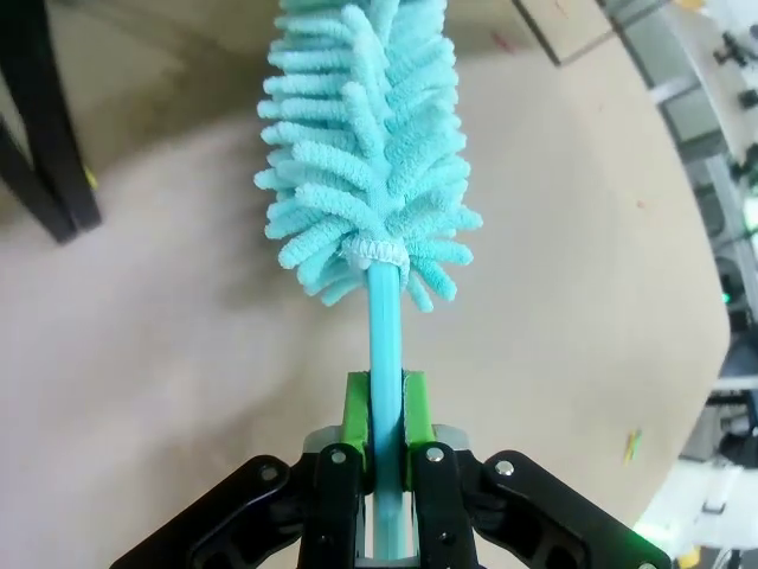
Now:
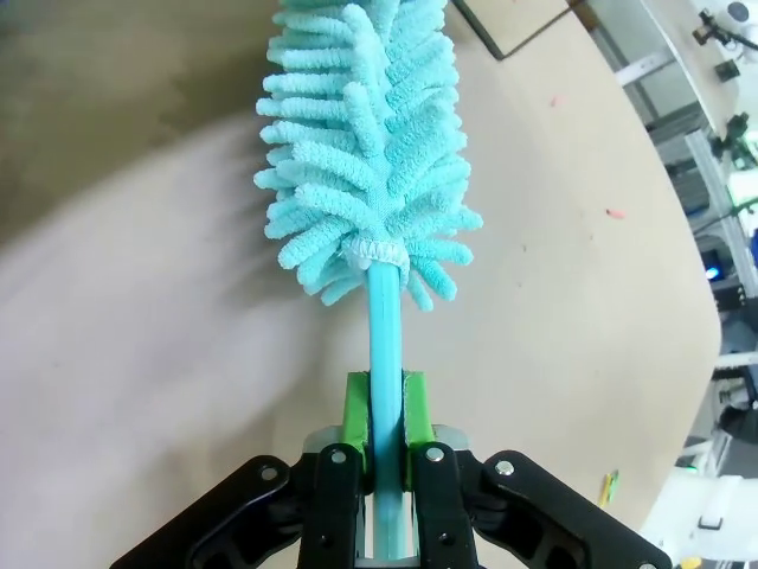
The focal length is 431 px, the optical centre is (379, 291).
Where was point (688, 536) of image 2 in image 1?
[693, 521]
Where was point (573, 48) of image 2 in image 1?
[616, 64]
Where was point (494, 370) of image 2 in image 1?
[548, 319]
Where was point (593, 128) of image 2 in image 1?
[630, 135]
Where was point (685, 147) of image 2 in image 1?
[705, 171]
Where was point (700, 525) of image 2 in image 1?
[704, 510]
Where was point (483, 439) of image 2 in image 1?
[538, 376]
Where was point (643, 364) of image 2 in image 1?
[663, 343]
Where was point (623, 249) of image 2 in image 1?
[650, 240]
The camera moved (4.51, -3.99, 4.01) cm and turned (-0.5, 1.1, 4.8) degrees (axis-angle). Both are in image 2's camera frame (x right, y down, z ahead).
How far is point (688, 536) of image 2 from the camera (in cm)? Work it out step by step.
Same point in image 1: (693, 521)
Lens distortion: too large to triangulate
Depth by eye ≈ 36.7 cm
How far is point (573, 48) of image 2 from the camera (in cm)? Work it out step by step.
Same point in image 1: (616, 64)
Lens distortion: too large to triangulate
Depth by eye ≈ 36.7 cm
